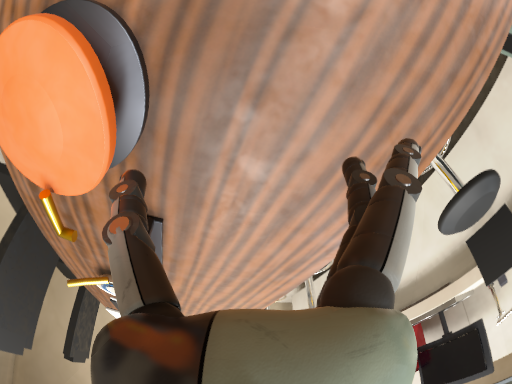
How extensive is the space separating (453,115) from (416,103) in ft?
0.311

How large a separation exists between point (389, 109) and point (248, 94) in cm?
18.5

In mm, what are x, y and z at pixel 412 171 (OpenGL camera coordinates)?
(68, 9, -75)

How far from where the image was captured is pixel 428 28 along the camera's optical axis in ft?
0.473

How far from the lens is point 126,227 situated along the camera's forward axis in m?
0.082

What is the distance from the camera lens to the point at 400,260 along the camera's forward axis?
0.145ft

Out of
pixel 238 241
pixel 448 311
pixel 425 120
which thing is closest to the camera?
pixel 425 120

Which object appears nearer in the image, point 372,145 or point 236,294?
point 372,145

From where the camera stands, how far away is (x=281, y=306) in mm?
3027

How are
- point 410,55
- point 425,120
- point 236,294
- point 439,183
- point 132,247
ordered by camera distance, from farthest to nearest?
1. point 439,183
2. point 236,294
3. point 425,120
4. point 410,55
5. point 132,247

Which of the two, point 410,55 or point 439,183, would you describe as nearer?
point 410,55

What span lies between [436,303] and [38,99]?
160.1 centimetres

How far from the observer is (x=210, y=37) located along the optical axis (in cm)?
17.5

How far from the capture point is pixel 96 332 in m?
1.754

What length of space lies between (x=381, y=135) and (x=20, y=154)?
495 mm

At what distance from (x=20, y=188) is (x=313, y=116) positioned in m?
0.658

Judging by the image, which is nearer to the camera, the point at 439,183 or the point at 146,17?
the point at 146,17

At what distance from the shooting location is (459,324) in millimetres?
1001

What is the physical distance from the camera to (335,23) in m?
0.163

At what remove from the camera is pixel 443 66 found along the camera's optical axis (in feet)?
0.572

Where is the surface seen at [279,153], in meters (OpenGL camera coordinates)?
(0.031, 0.051, -0.281)

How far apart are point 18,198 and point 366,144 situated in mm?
1411

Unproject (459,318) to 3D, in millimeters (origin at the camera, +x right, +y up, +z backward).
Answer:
(1797, -1117, -1029)
